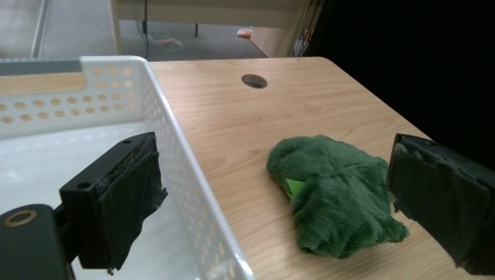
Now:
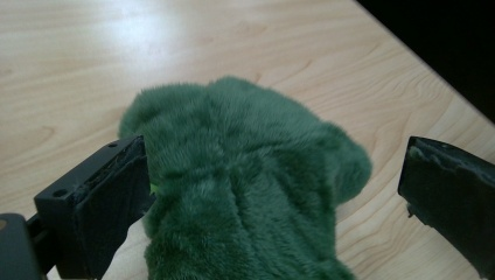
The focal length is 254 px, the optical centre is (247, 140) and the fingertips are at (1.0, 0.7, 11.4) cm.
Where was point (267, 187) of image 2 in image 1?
[357, 182]
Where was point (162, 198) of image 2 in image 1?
[309, 185]
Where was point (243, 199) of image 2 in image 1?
[348, 185]
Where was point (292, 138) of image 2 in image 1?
[364, 161]
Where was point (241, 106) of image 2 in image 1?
[336, 147]
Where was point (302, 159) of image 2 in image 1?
[371, 170]
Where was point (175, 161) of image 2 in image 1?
[312, 169]
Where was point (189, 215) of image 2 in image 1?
[326, 191]
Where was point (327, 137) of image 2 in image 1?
[381, 162]
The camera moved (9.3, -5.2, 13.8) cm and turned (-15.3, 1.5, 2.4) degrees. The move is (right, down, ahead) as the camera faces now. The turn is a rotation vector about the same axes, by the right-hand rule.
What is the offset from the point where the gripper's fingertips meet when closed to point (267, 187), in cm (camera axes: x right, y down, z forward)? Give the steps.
In image 1: (357, 182)
Lens distortion: small
Corrected for the turn = (357, 182) rotated by (15.3, -1.5, -2.4) degrees = (349, 109)
Shift in x = 349 - 267 = 82 px
Pixels from centre = 349 - 247 = 102 px
Depth = (focal length * move right - pixels from centre * move ahead) / shift = (254 * 9.3 - 102 * 13.8) / 82 = (2362.2 - 1407.6) / 82 = 954.6 / 82 = 11.6 cm
Right of the camera = (x - centre x) * depth / focal length = (267 - 247) * 11.6 / 254 = 0.9 cm
Down from the camera = (y - centre y) * depth / focal length = (187 - 140) * 11.6 / 254 = 2.1 cm
From the fingertips = (right, down, depth) - fingertips = (0.9, 2.1, 11.6) - (1.0, 0.7, 11.4) = (-0.1, 1.4, 0.2) cm
Between the fingers? maybe
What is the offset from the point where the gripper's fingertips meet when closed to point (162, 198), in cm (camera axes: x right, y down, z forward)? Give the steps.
In image 1: (309, 185)
Lens distortion: small
Corrected for the turn = (309, 185) rotated by (15.3, -1.5, -2.4) degrees = (302, 114)
Shift in x = 302 - 162 = 140 px
Pixels from centre = 302 - 247 = 55 px
Depth = (focal length * move right - pixels from centre * move ahead) / shift = (254 * 9.3 - 55 * 13.8) / 140 = (2362.2 - 759) / 140 = 1603.2 / 140 = 11.5 cm
Right of the camera = (x - centre x) * depth / focal length = (162 - 247) * 11.5 / 254 = -3.8 cm
Down from the camera = (y - centre y) * depth / focal length = (198 - 140) * 11.5 / 254 = 2.6 cm
From the fingertips = (right, down, depth) - fingertips = (-3.8, 2.6, 11.5) - (1.0, 0.7, 11.4) = (-4.8, 1.9, 0.1) cm
Between the fingers? no
